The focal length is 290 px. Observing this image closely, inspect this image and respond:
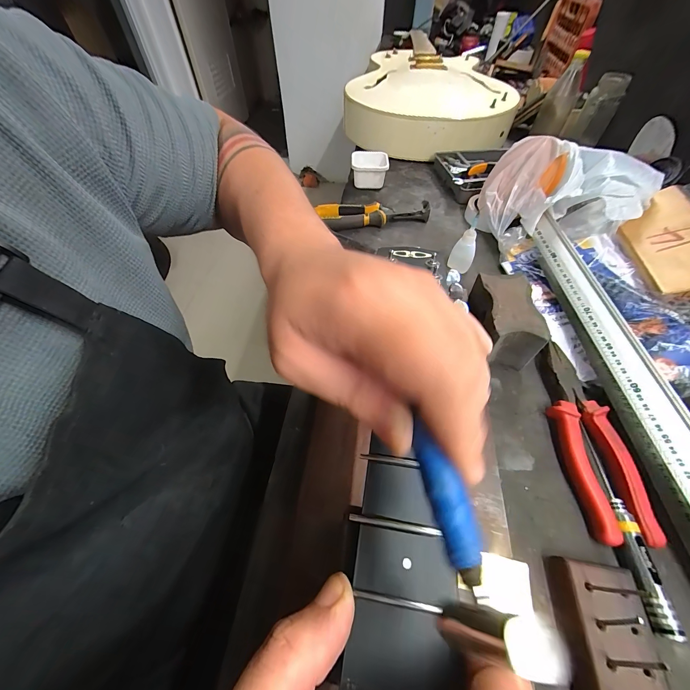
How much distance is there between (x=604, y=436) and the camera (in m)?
0.286

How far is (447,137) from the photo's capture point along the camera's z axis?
627 millimetres

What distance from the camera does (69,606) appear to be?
0.530ft

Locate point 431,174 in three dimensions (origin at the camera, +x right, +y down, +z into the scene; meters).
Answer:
(0.190, -0.374, 0.639)

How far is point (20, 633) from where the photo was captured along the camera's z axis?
14.4 cm

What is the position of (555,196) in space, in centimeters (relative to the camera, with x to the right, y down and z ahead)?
(28.3, -19.9, 39.1)

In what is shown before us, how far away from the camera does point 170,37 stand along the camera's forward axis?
180.0 centimetres

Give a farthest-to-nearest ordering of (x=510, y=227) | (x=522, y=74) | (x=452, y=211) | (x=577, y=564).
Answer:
1. (x=522, y=74)
2. (x=452, y=211)
3. (x=510, y=227)
4. (x=577, y=564)

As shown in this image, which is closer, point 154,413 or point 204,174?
point 154,413

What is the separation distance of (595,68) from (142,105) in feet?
3.251

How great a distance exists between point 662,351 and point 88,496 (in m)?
0.520

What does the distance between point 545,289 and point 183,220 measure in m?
0.452

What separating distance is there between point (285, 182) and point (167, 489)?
263mm

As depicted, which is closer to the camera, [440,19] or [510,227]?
[510,227]

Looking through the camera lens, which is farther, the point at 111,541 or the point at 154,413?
the point at 154,413

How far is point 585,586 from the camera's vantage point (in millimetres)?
218

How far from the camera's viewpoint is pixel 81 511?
0.161 m

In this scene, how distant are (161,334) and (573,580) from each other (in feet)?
1.251

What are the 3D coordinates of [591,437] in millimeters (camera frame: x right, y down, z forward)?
(246, 92, 291)

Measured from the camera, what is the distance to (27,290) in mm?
160

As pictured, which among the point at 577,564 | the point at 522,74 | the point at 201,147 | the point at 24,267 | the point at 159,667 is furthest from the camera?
the point at 522,74

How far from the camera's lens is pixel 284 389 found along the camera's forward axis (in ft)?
1.793

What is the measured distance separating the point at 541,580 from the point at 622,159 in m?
0.511
